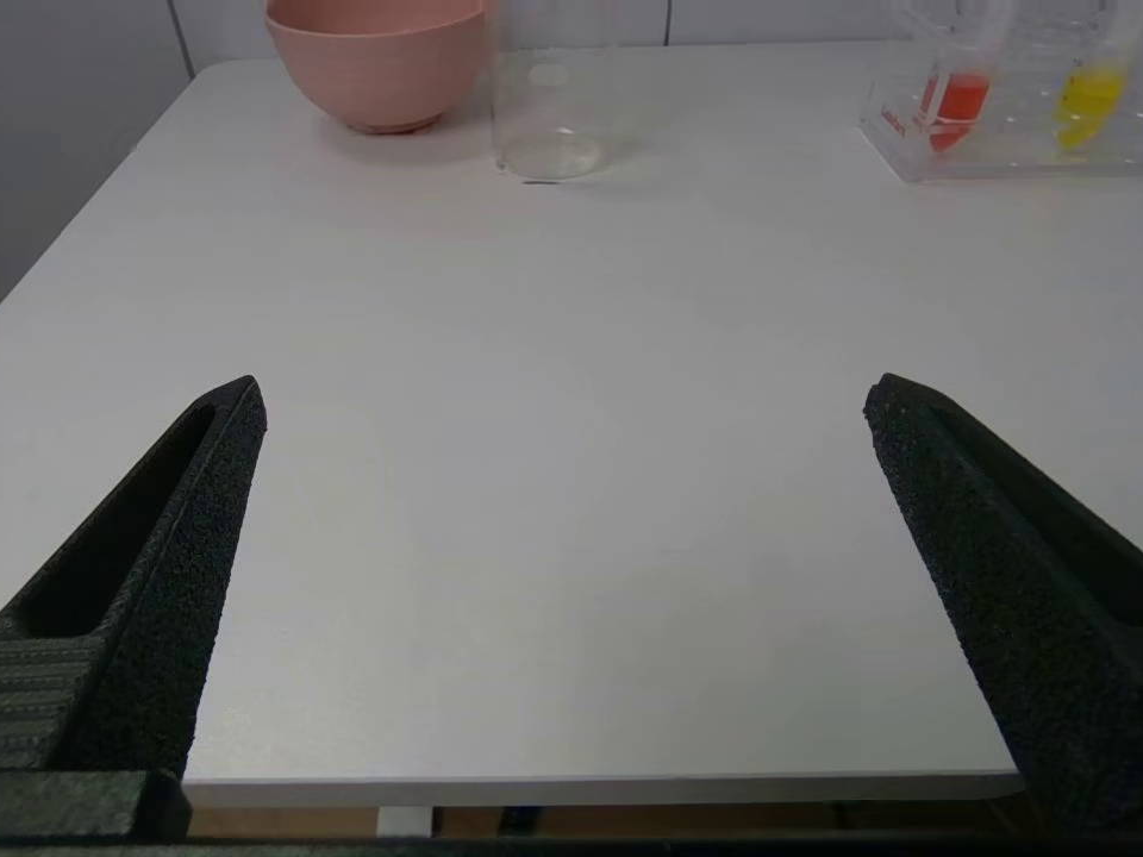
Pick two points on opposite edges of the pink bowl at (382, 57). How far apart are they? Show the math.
Real size ≈ 12.3 cm
Opposite edges: (287, 66), (483, 66)
Size in pixels = 483 - 287 = 196 px
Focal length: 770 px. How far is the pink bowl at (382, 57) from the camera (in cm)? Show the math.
Distance = focal length · real size / size in pixels = 770 · 12.3 / 196 = 48.3 cm
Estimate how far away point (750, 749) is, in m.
0.21
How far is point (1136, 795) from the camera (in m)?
0.07
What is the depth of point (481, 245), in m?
0.41
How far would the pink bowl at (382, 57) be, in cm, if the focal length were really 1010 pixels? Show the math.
Distance = focal length · real size / size in pixels = 1010 · 12.3 / 196 = 63.4 cm
